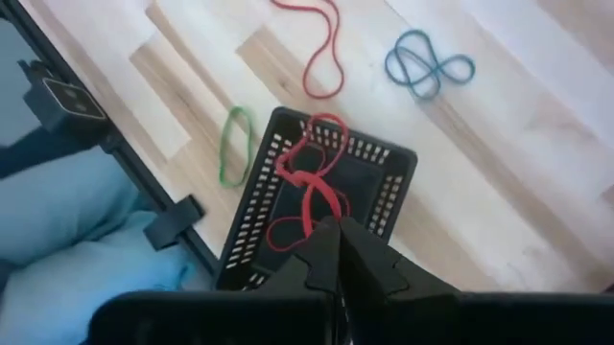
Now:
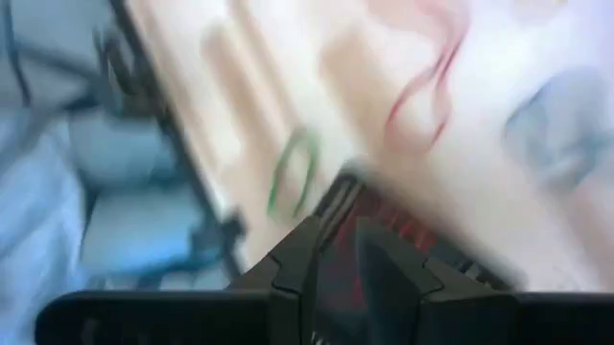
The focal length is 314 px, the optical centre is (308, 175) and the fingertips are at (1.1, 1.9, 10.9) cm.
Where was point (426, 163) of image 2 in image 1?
[338, 108]
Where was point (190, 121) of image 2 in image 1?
[131, 130]
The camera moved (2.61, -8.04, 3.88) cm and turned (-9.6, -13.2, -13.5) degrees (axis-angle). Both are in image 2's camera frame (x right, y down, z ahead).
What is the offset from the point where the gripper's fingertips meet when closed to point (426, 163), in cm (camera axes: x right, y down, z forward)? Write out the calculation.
Match in image 1: (338, 108)
Lens distortion: small
With the camera's turn undone = (338, 108) rotated by (9.6, 13.2, 13.5) degrees = (441, 64)
Shift in y = 64 - 163 = -99 px
Pixels from centre = 64 - 175 = -111 px
Depth = (focal length · move down - pixels from centre · move ahead) / shift = (314 · (-8.04) - (-111) · 3.88) / (-99) = (-2524.56 - (-430.68)) / (-99) = -2093.88 / (-99) = 21.2 cm
Right of the camera = (x - centre x) · depth / focal length = (426 - 308) · 21.2 / 314 = 8.0 cm
Down from the camera = (y - centre y) · depth / focal length = (163 - 175) · 21.2 / 314 = -0.8 cm
From the fingertips = (right, down, depth) - fingertips = (8.0, -0.8, 21.2) - (1.1, 1.9, 10.9) = (6.9, -2.7, 10.3) cm
Between the fingers? no
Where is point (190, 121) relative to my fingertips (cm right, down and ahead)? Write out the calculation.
Match in image 1: (131, 130)
Lens distortion: small
With the camera's turn undone = (131, 130) rotated by (9.6, 13.2, 13.5) degrees = (231, 51)
Shift in y = 51 - 121 = -70 px
Pixels from centre = 51 - 175 = -124 px
Depth = (focal length · move down - pixels from centre · move ahead) / shift = (314 · (-8.04) - (-124) · 3.88) / (-70) = (-2524.56 - (-481.12)) / (-70) = -2043.44 / (-70) = 29.2 cm
Right of the camera = (x - centre x) · depth / focal length = (190 - 308) · 29.2 / 314 = -11.0 cm
Down from the camera = (y - centre y) · depth / focal length = (121 - 175) · 29.2 / 314 = -5.0 cm
From the fingertips = (right, down, depth) - fingertips = (-11.0, -5.0, 29.2) - (1.1, 1.9, 10.9) = (-12.1, -6.9, 18.3) cm
Between the fingers? no
